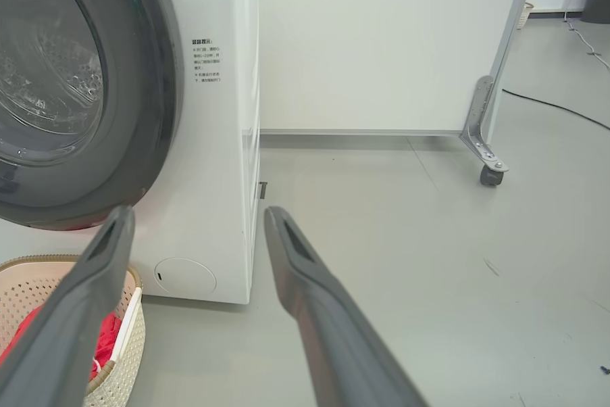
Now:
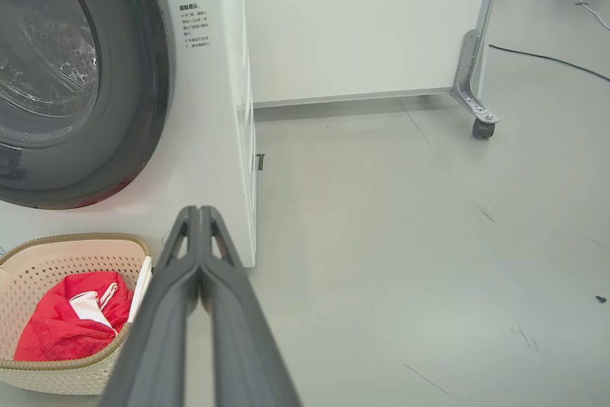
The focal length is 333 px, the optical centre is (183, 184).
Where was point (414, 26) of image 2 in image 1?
[428, 67]
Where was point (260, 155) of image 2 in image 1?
[263, 183]
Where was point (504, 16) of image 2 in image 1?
[517, 60]
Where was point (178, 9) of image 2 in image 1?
[190, 42]
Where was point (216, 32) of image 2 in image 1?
[228, 68]
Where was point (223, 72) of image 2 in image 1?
[232, 109]
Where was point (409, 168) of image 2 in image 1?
[413, 211]
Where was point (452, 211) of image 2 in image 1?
[456, 261]
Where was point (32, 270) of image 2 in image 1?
[18, 287]
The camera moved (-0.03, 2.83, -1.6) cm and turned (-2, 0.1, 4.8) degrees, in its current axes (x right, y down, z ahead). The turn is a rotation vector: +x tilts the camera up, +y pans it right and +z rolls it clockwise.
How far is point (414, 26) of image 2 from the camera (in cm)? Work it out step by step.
Same point in image 1: (428, 67)
Lens distortion: small
Corrected for the turn = (428, 67) rotated by (2, -0.1, -4.8) degrees = (419, 33)
Disparity in y = 33 - 26 = 7 px, too small to triangulate
Estimated depth ~ 82.8 cm
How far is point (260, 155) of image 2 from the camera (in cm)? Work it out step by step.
Same point in image 1: (263, 183)
Lens distortion: small
Corrected for the turn = (263, 183) rotated by (2, -0.1, -4.8) degrees = (262, 165)
Disparity in y = 165 - 155 = 10 px
Pixels from centre = 165 - 184 = -19 px
Depth = (focal length * move down - pixels from centre * move ahead) / disparity = (333 * 2.83 - (-19) * (-1.6)) / 10 = (942.39 - 30.4) / 10 = 911.99 / 10 = 91.2 cm
